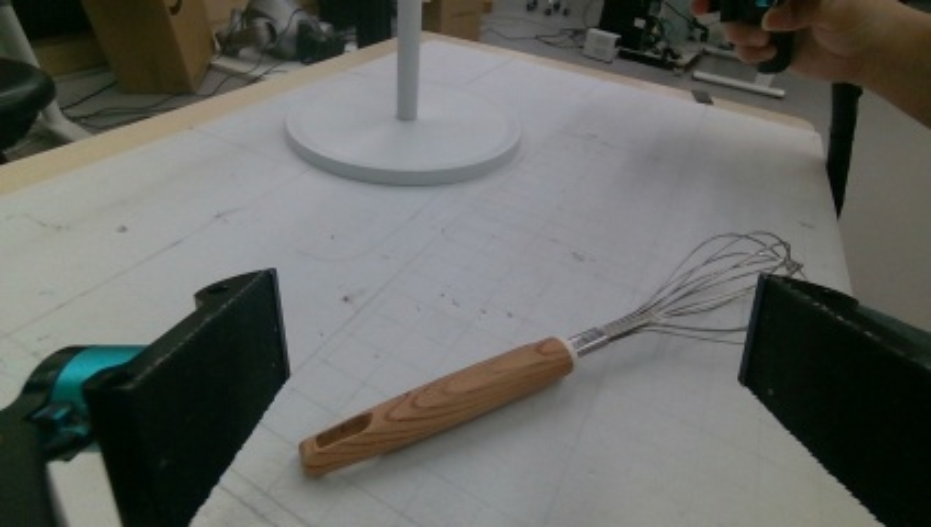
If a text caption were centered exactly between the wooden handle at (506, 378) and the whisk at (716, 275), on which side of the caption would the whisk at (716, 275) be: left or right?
right
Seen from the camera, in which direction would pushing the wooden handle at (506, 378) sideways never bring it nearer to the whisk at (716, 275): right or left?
left
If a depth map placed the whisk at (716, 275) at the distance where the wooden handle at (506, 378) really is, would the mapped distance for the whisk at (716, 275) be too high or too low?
too low
